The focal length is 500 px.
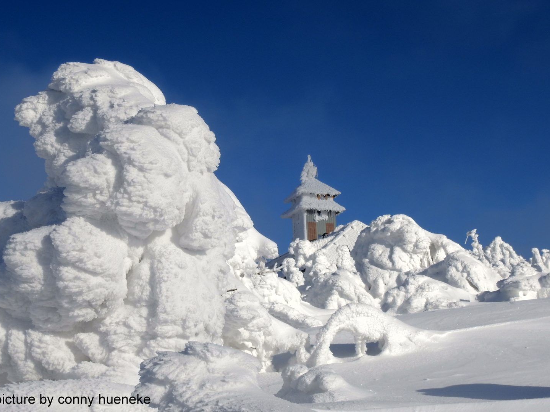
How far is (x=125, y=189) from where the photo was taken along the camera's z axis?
12.8ft

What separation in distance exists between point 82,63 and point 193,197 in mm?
2353

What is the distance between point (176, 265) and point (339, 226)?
22660 mm

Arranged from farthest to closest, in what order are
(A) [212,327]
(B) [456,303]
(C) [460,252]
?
1. (C) [460,252]
2. (B) [456,303]
3. (A) [212,327]

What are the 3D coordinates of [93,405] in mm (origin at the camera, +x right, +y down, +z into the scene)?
(-797, 877, 2234)

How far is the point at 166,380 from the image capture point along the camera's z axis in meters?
2.35

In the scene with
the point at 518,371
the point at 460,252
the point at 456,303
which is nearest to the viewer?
the point at 518,371

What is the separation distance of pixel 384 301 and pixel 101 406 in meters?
8.58

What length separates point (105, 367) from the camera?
13.0 feet

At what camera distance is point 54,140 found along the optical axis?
530cm

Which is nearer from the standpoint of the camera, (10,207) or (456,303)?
(10,207)

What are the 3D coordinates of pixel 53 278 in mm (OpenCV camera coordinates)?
(-1688, 555, 3882)

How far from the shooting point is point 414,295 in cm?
961

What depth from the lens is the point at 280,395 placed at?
13.1ft

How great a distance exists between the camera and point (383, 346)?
15.9 feet

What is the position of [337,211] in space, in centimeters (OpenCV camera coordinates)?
(443, 40, 3544)

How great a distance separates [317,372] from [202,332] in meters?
1.15

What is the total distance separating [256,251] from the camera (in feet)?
25.7

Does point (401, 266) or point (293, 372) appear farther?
point (401, 266)

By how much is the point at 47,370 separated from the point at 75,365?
204mm

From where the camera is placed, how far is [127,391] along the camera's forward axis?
93.5 inches

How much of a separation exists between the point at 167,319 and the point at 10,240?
1330 mm
